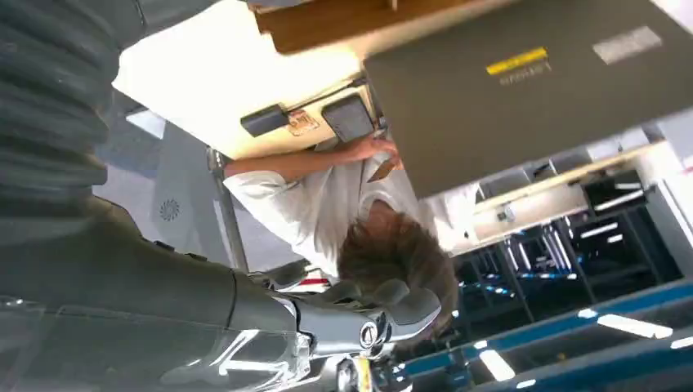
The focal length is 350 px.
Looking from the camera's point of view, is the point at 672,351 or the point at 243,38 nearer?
the point at 243,38

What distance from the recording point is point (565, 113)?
39.8 cm

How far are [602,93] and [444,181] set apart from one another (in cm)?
20.6

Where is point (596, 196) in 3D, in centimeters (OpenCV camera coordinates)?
(182.3, -1.7, 256.6)

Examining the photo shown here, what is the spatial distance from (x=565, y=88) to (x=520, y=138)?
87 mm

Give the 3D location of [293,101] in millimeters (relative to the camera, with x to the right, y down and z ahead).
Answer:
(-88, -160, 582)

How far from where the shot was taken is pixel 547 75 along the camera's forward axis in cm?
42.6

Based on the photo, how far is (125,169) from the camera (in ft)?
6.70

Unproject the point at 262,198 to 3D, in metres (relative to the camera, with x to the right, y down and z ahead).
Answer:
(-0.168, 0.000, 0.706)

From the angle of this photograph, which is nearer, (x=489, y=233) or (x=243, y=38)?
(x=243, y=38)

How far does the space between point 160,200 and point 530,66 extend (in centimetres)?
145.7

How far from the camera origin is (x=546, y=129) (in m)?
0.40

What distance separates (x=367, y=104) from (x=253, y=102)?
8.19 inches

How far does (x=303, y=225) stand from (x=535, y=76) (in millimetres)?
480

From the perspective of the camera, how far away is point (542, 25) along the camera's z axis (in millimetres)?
462

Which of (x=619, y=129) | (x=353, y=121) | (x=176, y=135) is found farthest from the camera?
(x=176, y=135)

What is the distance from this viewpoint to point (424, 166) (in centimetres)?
41.5

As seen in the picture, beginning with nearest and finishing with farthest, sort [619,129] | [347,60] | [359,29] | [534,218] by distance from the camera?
[359,29] < [619,129] < [347,60] < [534,218]

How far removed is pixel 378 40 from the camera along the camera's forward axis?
0.49m

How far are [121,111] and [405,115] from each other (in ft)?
5.15

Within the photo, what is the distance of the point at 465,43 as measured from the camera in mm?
483

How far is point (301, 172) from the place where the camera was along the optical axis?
743 millimetres
